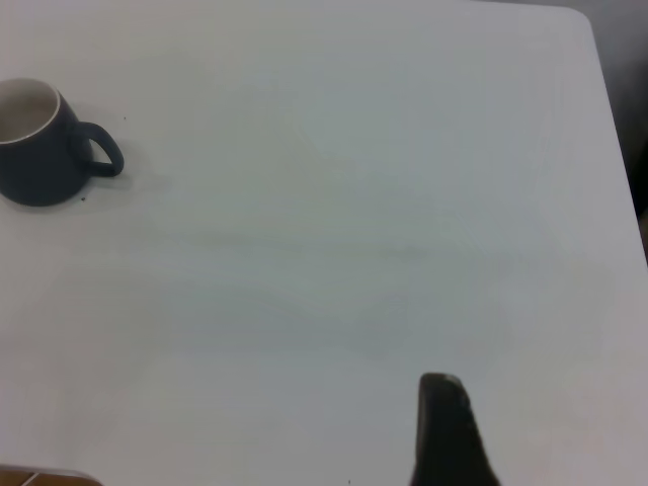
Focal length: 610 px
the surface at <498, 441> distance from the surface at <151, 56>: 53.3 centimeters
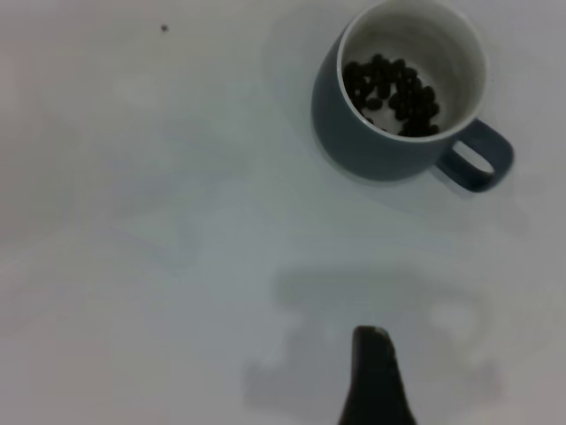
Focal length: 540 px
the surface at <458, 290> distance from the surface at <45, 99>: 30.0 centimeters
